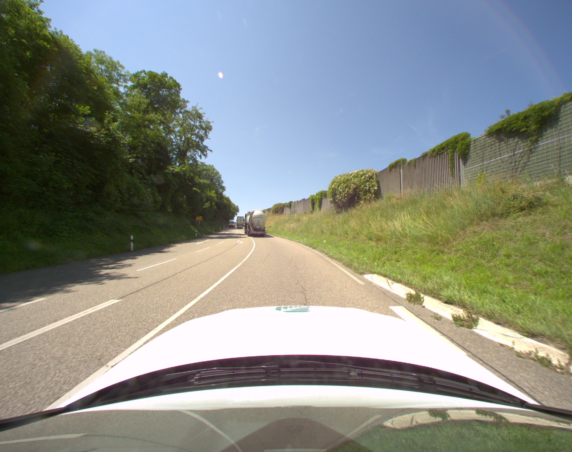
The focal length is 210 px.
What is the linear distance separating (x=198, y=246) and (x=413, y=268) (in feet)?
50.1

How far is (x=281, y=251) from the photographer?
1301cm

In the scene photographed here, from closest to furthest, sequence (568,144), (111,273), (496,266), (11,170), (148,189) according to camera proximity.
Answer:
1. (496,266)
2. (111,273)
3. (568,144)
4. (11,170)
5. (148,189)

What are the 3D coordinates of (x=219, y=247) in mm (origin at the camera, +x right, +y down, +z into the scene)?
(-5096, 1639, 15436)

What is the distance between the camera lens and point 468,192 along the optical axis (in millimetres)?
8469

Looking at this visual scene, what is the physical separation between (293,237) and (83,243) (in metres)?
17.9

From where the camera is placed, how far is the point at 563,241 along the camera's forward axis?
17.4ft

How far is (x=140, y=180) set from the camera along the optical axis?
24079mm

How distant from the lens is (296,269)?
7447 millimetres

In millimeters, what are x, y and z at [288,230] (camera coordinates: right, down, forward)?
(-275, 1005, 36763)

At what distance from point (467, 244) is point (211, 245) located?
15.8 meters

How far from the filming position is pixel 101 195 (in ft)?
53.8

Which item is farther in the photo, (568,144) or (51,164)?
(51,164)

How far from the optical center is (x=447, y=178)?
1296cm

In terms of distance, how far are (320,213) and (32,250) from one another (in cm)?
2530

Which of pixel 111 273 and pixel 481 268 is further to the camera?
pixel 111 273

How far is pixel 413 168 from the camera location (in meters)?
15.8

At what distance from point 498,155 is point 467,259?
7637 millimetres

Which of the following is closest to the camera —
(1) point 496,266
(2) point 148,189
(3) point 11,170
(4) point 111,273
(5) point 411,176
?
(1) point 496,266

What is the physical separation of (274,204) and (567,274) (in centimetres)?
6751

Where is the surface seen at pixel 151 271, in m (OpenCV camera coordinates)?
(-4.60, 1.55, 7.13)

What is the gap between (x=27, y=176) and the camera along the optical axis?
35.6ft

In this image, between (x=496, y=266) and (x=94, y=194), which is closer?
(x=496, y=266)
